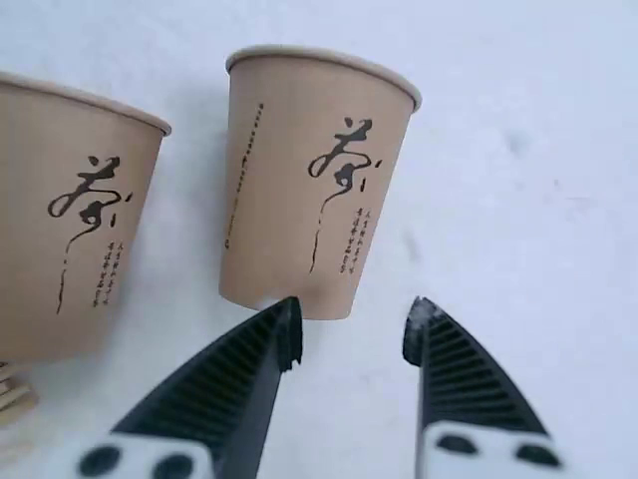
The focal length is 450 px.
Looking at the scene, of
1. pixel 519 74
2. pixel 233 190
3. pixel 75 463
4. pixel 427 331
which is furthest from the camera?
pixel 519 74

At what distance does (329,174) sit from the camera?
5.72 inches

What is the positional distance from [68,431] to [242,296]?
11.3cm

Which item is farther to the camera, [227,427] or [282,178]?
[282,178]

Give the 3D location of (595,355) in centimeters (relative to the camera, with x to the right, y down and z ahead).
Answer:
(14.9, 6.4, 23.9)

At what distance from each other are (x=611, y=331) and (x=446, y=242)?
104mm

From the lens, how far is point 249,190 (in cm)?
15.1

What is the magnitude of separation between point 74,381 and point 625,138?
298mm

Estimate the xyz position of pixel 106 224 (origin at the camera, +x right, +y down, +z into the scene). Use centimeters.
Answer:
(-6.8, -0.3, 14.8)

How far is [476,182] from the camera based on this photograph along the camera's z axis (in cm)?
22.9

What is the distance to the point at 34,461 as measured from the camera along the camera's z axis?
7.77 inches

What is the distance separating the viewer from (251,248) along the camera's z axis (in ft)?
0.505

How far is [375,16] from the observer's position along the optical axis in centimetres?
22.1

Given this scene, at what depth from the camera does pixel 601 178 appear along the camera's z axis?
0.239 metres

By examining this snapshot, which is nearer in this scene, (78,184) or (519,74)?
(78,184)

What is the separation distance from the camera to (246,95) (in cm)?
14.8

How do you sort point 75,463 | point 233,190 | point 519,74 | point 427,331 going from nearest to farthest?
point 75,463 < point 427,331 < point 233,190 < point 519,74

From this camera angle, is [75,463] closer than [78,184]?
Yes

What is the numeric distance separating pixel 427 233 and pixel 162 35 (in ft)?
0.507

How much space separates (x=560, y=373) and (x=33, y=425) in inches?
10.00

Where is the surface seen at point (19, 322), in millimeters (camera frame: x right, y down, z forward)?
(-92, 28, 142)

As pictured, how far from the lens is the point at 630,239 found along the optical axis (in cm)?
24.2

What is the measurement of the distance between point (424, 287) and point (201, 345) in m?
0.110
